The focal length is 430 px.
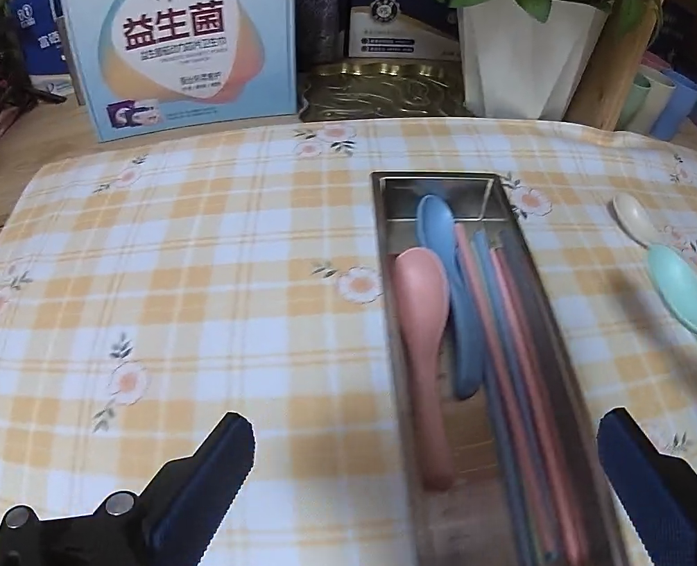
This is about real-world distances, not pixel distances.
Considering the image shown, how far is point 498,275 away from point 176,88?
16.57 inches

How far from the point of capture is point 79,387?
239 millimetres

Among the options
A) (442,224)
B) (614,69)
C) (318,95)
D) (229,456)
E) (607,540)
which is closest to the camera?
(229,456)

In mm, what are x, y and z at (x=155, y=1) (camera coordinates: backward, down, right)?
(-356, -299, -224)

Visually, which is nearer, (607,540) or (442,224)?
(607,540)

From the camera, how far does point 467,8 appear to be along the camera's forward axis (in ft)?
1.18

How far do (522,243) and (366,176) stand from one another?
16.1cm

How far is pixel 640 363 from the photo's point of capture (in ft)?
0.79

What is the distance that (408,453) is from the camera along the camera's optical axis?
0.582 feet

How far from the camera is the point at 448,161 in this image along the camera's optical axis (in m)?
0.38

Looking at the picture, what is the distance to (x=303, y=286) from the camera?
0.29 metres

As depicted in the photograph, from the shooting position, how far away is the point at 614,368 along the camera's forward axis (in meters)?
0.24

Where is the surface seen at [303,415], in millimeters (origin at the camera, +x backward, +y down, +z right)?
(-231, 73, -27)

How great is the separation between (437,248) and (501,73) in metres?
0.25

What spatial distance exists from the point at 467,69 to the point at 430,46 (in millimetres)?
206

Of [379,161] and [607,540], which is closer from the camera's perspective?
[607,540]

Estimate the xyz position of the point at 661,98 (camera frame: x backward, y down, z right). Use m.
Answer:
(-0.427, -0.261, 0.415)

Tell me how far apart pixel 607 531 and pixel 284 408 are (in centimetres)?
18.2

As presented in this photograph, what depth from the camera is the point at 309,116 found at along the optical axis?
1.580 ft

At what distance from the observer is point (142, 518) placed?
0.07 meters

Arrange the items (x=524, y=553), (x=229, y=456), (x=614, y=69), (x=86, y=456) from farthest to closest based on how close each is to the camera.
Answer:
(x=614, y=69) > (x=86, y=456) > (x=524, y=553) > (x=229, y=456)

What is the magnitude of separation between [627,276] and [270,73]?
42.8 centimetres

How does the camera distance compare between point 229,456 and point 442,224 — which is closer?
point 229,456
